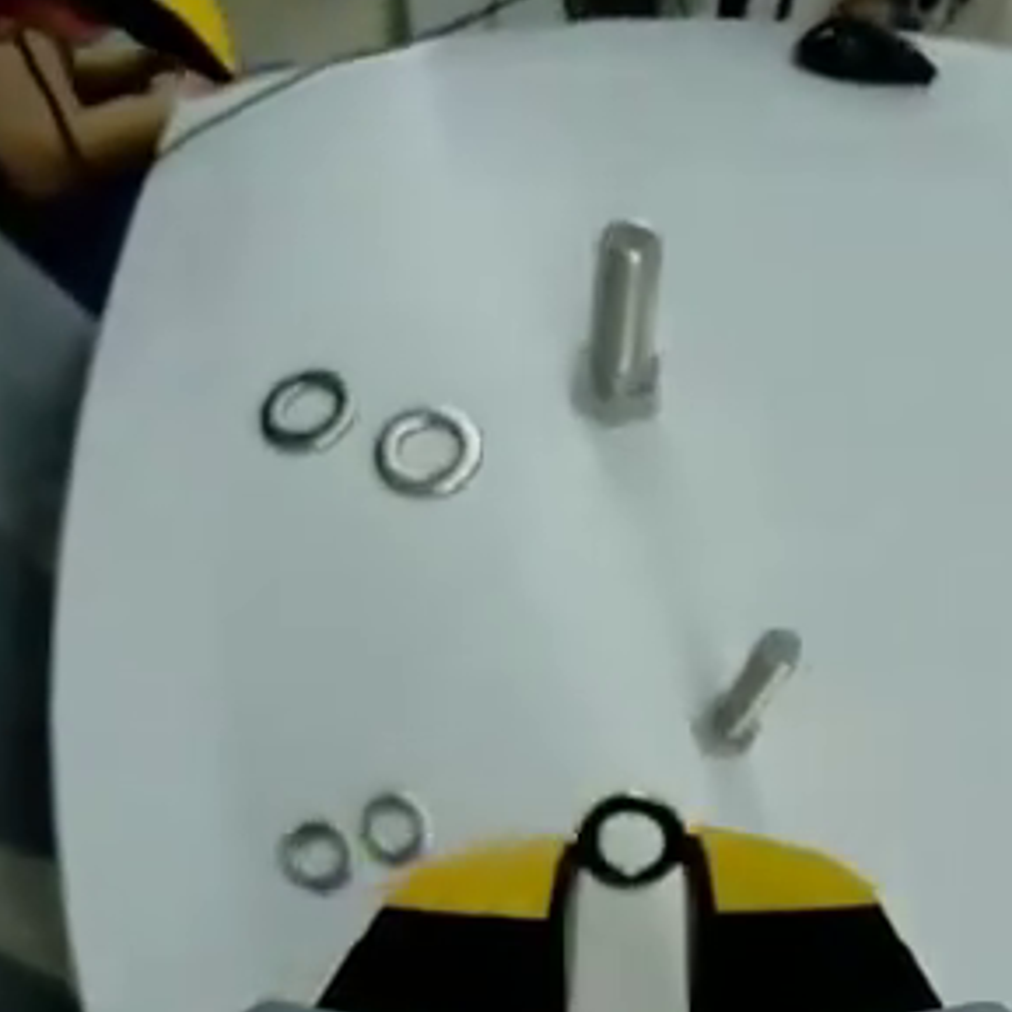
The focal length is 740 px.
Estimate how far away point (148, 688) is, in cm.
19.2
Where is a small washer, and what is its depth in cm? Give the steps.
Location: (418, 481)
Edges: (376, 451), (481, 451)
Apparent size = 481 - 376 = 105 px
Physical size ≈ 3.6 cm
Distance = focal length · physical size / apparent size = 740 · 3.6 / 105 = 25.4 cm
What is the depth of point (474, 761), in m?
0.188
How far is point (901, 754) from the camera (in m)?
0.192
